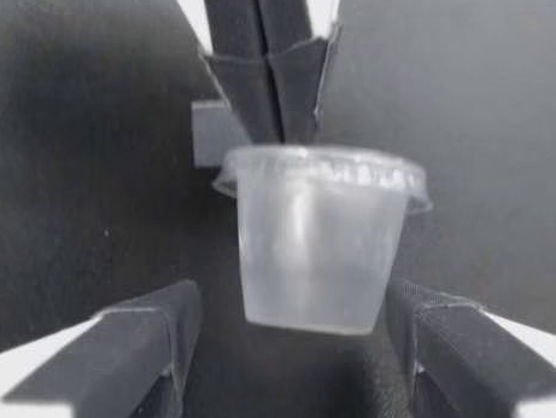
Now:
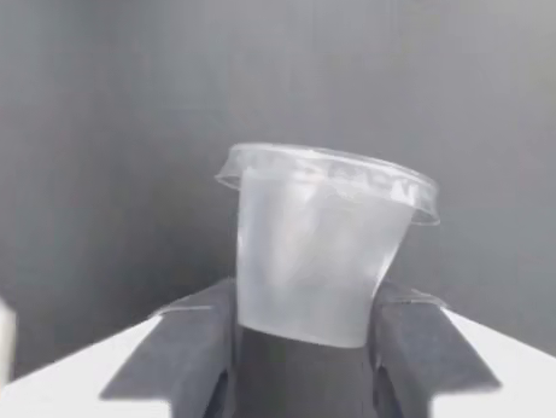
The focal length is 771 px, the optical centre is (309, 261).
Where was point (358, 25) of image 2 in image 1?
out of view
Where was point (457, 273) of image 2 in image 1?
[426, 112]
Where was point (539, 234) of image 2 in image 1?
[543, 56]
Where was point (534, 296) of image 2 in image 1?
[533, 143]
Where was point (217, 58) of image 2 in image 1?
out of view
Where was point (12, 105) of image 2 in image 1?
out of view
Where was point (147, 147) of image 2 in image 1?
out of view
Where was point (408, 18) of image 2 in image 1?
out of view
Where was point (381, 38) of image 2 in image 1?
out of view
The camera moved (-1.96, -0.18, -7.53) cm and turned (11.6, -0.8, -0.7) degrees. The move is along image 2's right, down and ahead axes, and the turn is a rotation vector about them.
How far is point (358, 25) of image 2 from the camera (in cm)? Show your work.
Match in image 1: out of view, so can't triangulate
Depth by eye ≈ 31.2 cm
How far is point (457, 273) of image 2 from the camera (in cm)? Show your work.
Match in image 1: (426, 112)
Lens distortion: small
Corrected for the turn = (426, 112) rotated by (-11.6, 0.8, 0.7) degrees = (436, 271)
Disparity in x = 436 - 457 = -21 px
Pixels from centre = 436 - 309 = 127 px
Depth = (focal length · move right - pixels from centre · move ahead) / disparity = (771 · (-1.96) - 127 · (-7.53)) / (-21) = (-1511.16 - (-956.31)) / (-21) = -554.85 / (-21) = 26.4 cm
